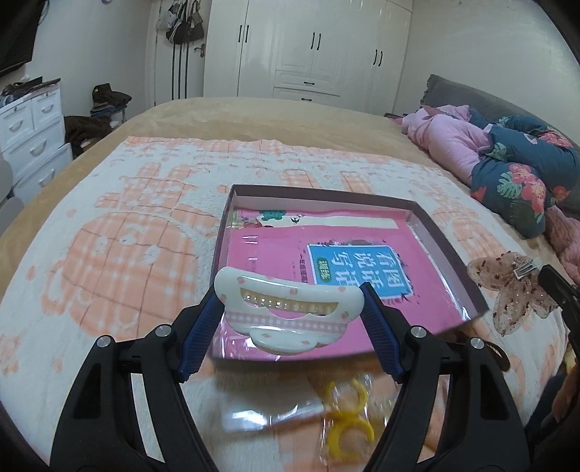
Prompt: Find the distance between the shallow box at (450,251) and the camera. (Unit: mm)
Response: 262 mm.

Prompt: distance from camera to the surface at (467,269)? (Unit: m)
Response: 0.227 m.

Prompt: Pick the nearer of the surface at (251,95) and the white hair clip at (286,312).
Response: The white hair clip at (286,312).

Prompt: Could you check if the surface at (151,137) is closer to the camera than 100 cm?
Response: Yes.

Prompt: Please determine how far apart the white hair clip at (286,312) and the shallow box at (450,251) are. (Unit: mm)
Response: 284 mm.

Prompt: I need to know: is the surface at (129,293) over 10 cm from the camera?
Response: Yes.

